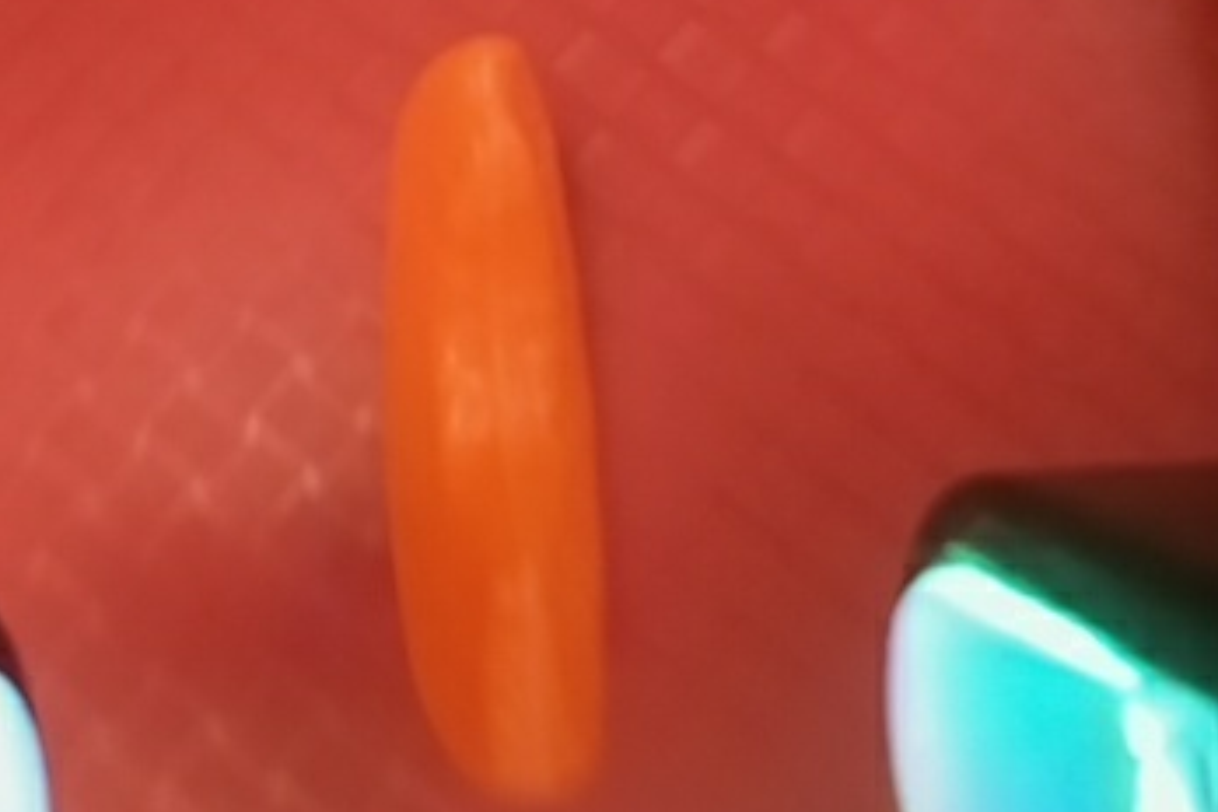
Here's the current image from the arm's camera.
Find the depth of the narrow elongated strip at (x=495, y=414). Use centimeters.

10.3

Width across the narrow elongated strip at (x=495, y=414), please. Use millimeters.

20

